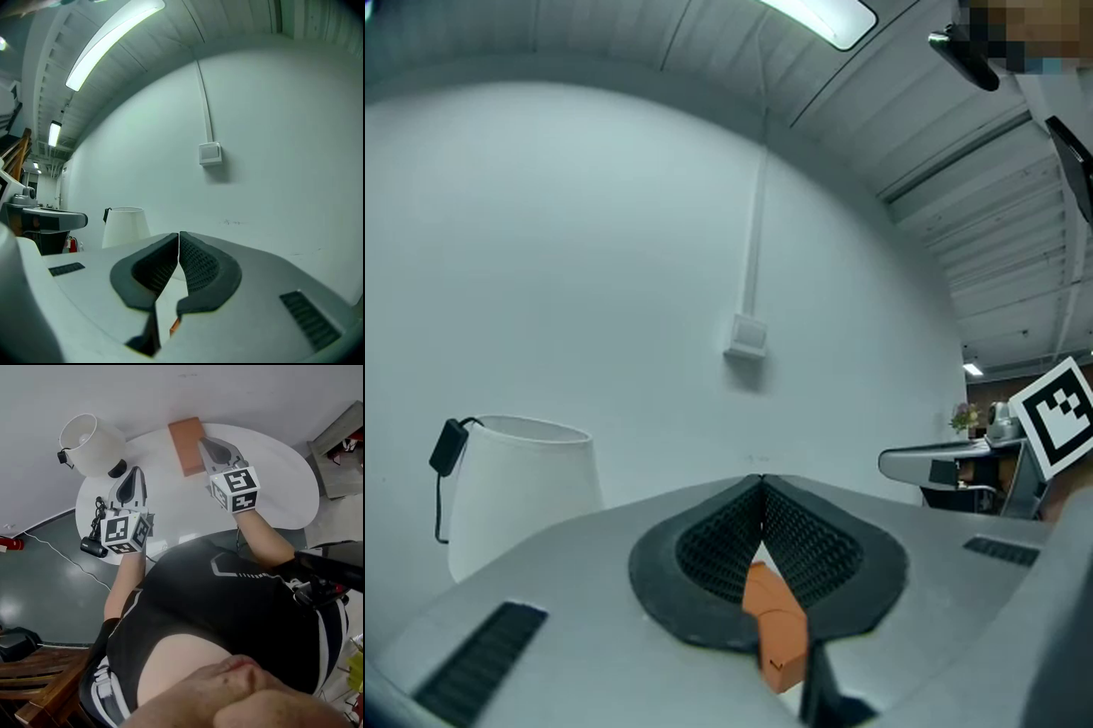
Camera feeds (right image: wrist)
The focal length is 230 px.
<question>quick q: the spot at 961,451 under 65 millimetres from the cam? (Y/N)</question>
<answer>N</answer>
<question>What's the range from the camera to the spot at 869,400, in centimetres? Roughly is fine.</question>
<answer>67 centimetres</answer>
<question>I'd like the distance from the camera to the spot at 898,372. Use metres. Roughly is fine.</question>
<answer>0.77 metres</answer>
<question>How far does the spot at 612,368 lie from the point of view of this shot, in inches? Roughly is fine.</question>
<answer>16 inches</answer>
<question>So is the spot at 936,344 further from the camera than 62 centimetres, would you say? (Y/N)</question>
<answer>Y</answer>
